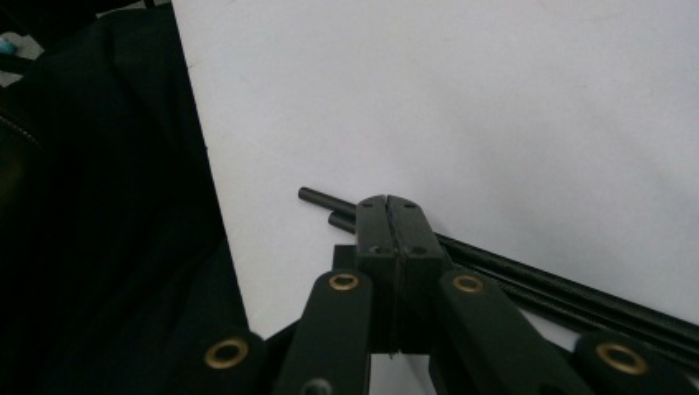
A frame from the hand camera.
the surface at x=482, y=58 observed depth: 5 inches.
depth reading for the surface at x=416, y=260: 3 inches.
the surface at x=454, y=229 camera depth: 4 inches.
